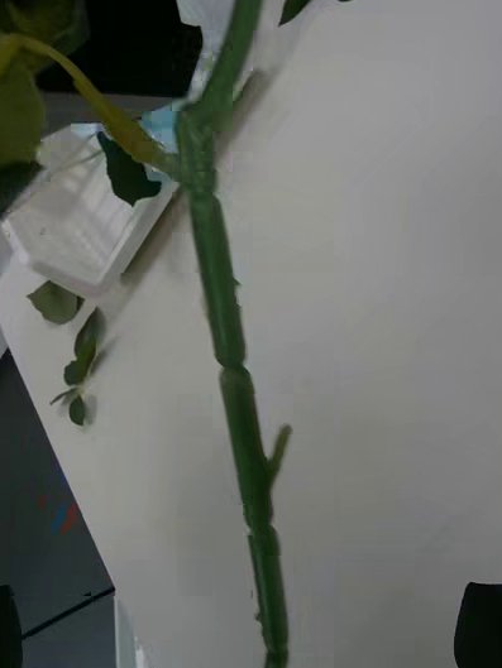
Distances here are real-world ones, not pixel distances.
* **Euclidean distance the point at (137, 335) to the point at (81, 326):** 13.5 cm
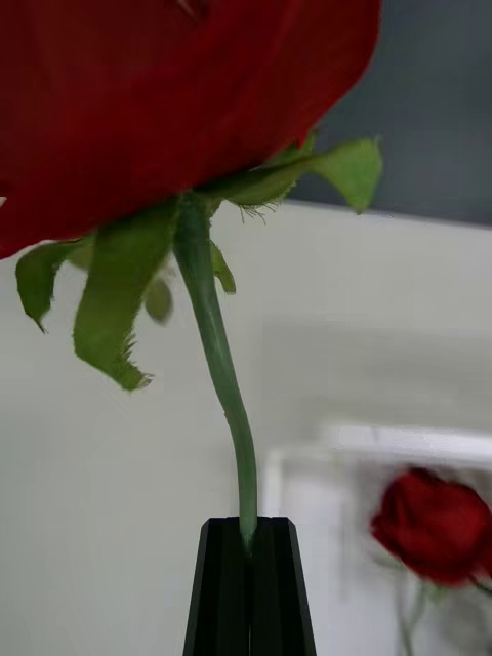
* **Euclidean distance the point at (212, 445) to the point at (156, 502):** 7.0 cm
